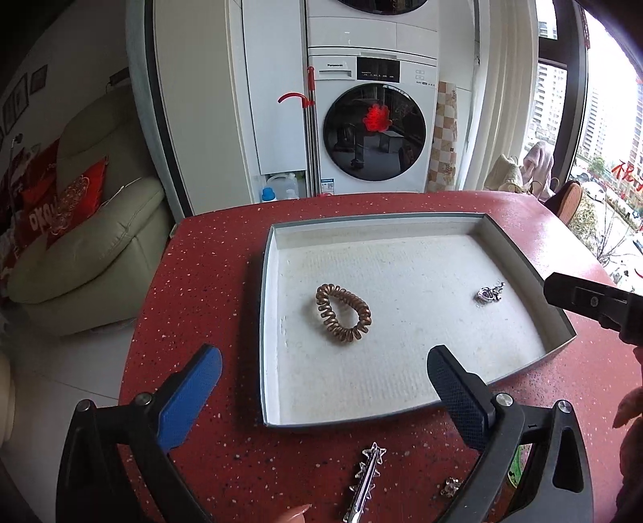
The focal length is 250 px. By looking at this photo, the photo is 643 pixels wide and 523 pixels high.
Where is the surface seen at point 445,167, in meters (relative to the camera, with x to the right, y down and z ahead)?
(0.678, -0.597, 1.171)

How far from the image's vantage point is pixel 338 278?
257 mm

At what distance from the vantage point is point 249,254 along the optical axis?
11.71 inches

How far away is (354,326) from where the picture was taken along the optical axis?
0.700ft

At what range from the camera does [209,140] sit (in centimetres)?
69.3

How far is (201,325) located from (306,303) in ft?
0.358

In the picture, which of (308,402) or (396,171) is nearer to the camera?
(308,402)

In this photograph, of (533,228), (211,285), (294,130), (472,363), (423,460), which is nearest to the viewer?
(423,460)

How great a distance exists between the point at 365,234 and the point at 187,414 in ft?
0.862

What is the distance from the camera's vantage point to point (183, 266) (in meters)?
0.289

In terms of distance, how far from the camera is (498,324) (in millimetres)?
200

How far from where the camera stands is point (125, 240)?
55.7 cm

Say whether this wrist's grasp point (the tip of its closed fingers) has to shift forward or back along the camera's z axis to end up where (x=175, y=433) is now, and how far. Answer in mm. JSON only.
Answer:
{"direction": "back", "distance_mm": 71}

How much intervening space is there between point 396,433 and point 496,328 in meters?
0.141

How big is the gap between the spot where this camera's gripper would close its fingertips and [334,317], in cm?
7.8

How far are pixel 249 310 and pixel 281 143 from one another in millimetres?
1027

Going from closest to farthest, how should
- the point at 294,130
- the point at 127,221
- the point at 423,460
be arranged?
the point at 423,460, the point at 127,221, the point at 294,130

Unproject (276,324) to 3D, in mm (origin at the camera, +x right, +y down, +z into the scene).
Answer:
(-43, 44, 218)

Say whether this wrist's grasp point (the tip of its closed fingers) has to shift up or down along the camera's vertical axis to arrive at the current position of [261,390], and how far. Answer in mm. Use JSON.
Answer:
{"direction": "down", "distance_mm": 38}

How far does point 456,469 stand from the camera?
12.0 centimetres

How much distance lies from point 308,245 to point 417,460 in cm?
24.7

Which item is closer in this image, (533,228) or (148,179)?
(533,228)

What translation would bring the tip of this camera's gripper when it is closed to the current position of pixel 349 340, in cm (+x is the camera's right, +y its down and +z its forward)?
(2.1, 1.9, 6.7)

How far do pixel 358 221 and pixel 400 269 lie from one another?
7.3cm

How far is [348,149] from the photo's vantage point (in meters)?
1.045

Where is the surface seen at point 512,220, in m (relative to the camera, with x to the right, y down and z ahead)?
(0.339, -0.099, 0.343)

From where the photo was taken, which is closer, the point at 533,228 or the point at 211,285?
the point at 211,285
